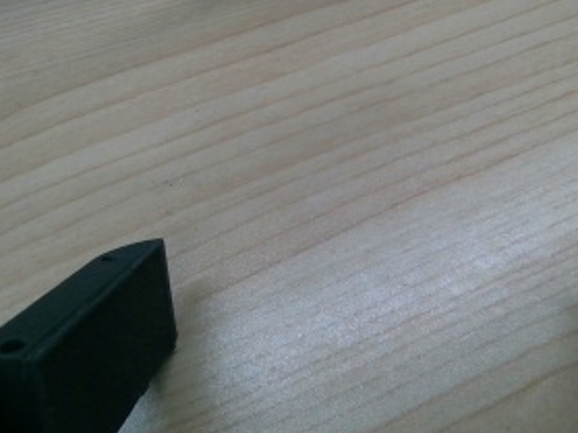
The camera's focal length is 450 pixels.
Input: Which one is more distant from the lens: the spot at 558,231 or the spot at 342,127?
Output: spot at 342,127
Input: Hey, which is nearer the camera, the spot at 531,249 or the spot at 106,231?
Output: spot at 531,249
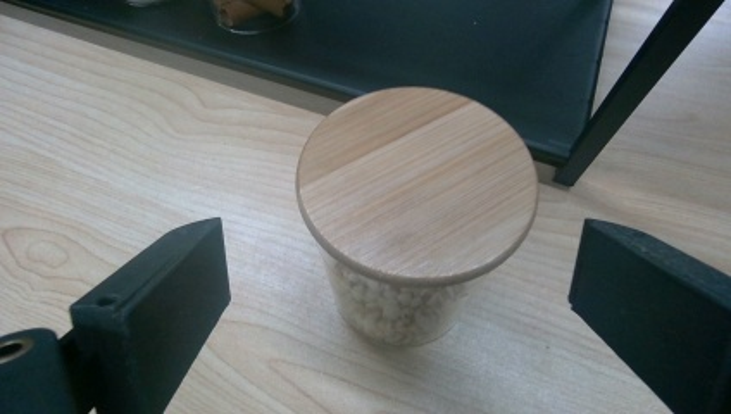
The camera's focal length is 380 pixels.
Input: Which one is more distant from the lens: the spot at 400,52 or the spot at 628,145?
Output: spot at 400,52
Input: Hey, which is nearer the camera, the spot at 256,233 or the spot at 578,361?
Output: spot at 578,361
